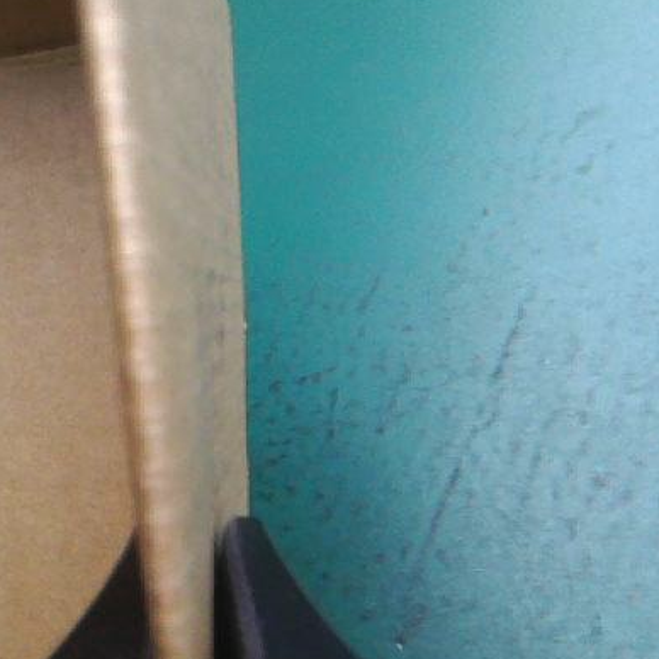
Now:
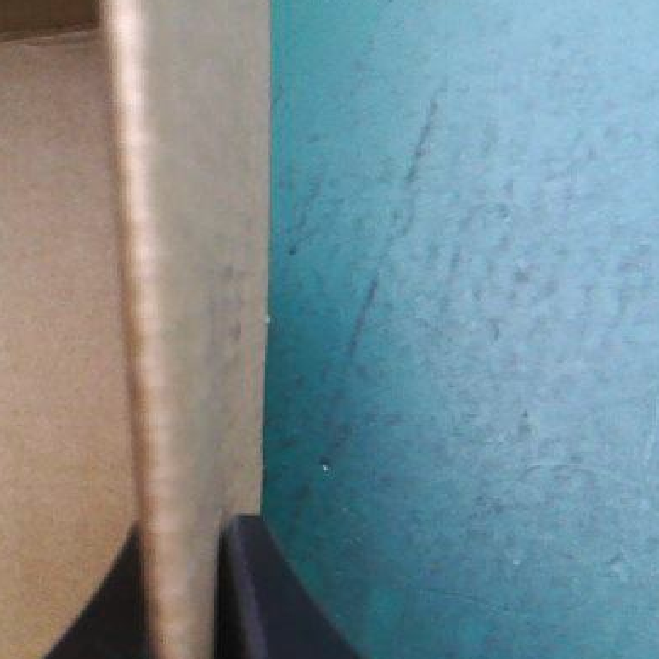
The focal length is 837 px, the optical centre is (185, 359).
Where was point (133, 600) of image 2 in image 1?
on the gripper
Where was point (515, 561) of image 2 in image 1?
out of view
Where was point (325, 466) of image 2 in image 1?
[400, 644]
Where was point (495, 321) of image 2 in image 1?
[572, 522]
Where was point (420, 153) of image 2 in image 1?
[506, 354]
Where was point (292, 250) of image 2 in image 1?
[380, 429]
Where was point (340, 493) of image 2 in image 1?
out of view
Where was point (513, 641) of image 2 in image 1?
out of view
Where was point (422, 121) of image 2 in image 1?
[509, 325]
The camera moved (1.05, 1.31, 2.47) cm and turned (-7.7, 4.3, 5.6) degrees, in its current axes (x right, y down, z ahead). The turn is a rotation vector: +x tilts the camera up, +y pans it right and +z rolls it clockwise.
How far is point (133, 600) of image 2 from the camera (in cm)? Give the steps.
Same point in image 1: it moves with the camera, so can't triangulate
Estimated depth: about 9.4 cm
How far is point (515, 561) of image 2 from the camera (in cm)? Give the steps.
Same point in image 1: out of view, so can't triangulate
Estimated depth: about 20.4 cm
